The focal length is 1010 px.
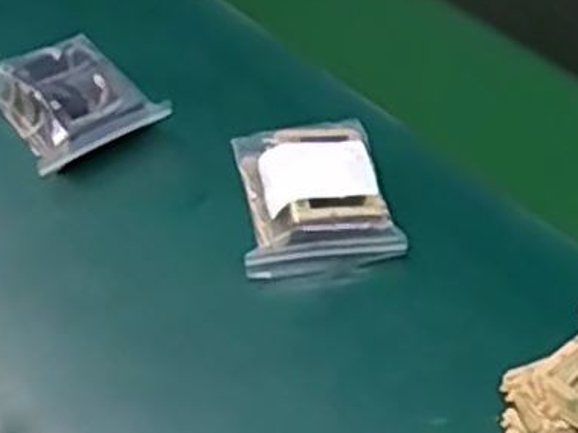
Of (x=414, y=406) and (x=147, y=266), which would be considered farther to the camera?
(x=147, y=266)

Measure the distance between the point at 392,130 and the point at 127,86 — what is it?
168 mm

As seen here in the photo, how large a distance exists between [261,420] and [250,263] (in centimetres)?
9.3

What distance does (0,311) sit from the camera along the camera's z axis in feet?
1.851

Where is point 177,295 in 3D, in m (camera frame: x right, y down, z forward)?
(-0.062, 0.044, 0.577)

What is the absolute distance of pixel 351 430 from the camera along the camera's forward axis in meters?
0.503

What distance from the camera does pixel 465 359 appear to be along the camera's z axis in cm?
52.3

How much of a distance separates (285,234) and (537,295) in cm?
14.3

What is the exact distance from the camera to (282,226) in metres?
0.568

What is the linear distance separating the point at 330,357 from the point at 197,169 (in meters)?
0.158

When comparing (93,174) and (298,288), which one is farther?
(93,174)

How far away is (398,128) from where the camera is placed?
2.112ft

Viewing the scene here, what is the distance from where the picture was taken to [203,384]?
532 millimetres

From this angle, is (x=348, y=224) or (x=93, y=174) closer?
(x=348, y=224)

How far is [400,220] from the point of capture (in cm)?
58.5

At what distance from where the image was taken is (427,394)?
1.687 ft

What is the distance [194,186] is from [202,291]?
0.247 feet

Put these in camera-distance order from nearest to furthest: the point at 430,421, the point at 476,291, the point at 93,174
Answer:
the point at 430,421 → the point at 476,291 → the point at 93,174

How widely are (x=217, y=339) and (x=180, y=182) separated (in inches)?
4.49

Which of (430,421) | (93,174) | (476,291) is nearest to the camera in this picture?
(430,421)

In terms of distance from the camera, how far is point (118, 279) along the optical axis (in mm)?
583

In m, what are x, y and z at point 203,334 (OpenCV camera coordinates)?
(-0.047, 0.065, 0.560)

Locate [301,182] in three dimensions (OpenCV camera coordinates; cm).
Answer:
(0.7, -2.0, 58.6)
